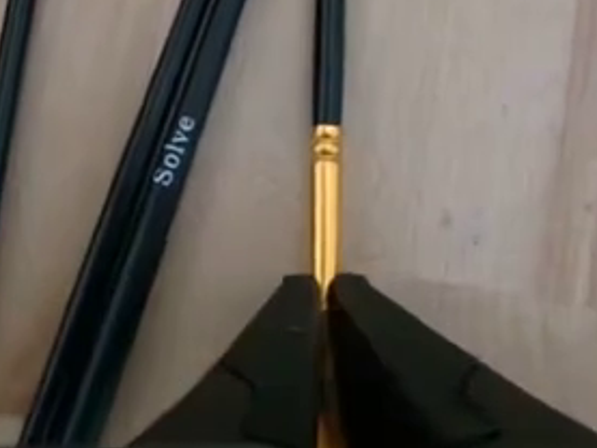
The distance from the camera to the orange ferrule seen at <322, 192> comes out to 98 mm.
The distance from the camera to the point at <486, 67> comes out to 101 mm.
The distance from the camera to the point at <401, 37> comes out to 101 mm.
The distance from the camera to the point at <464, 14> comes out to 102 mm.
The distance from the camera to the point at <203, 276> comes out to 97 mm.
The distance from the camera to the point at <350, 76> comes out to 100 mm.
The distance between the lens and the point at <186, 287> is 97 mm.
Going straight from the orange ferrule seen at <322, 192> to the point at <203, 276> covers 20 mm.
